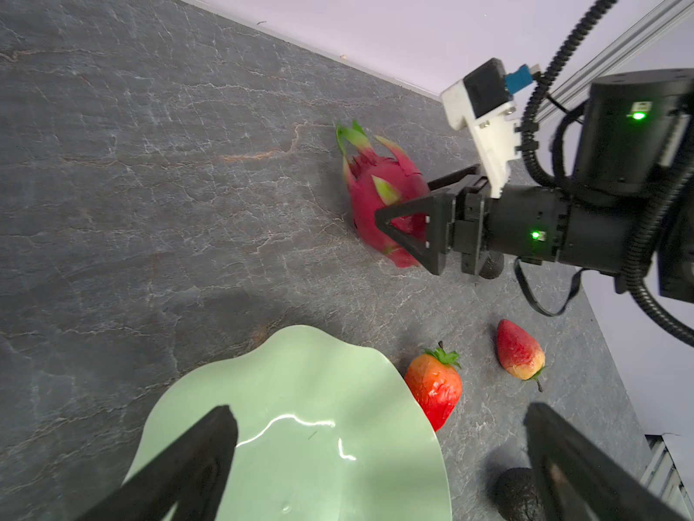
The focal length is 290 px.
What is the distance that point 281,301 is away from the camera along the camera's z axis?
0.282 meters

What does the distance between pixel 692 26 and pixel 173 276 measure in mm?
905

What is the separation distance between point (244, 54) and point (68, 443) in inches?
14.76

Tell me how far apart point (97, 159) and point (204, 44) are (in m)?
0.177

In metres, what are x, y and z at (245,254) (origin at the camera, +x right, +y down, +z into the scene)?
(-0.092, -0.005, 0.281)

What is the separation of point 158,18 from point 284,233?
0.249 m

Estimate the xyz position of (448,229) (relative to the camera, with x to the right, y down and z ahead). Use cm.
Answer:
(7.9, -2.2, 21.8)

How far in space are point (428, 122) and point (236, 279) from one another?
42.2cm

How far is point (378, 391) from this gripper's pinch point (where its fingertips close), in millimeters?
148

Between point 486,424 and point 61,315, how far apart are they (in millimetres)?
410

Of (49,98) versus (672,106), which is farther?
(49,98)

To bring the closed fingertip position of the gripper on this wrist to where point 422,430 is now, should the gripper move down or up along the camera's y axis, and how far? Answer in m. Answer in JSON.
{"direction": "down", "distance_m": 0.077}

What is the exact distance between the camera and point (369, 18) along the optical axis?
431mm

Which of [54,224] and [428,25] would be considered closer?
[54,224]

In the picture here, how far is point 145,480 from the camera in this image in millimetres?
70

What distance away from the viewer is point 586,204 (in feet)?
0.589

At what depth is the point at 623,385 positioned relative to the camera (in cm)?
54.0

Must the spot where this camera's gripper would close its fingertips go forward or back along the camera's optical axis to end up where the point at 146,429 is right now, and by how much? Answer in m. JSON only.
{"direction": "forward", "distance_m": 0.070}

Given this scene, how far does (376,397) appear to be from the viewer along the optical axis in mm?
233

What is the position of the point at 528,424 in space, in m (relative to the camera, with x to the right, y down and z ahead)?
(0.058, 0.049, 0.089)

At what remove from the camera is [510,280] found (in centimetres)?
47.1

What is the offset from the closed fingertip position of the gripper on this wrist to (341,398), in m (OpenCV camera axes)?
(-0.011, 0.053, 0.140)

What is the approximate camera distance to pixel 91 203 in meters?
0.240

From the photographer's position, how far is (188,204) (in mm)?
272

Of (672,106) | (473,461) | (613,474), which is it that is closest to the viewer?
(613,474)

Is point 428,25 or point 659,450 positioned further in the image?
point 659,450

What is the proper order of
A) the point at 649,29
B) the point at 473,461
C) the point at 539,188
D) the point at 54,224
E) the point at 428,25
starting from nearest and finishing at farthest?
the point at 539,188, the point at 54,224, the point at 473,461, the point at 428,25, the point at 649,29
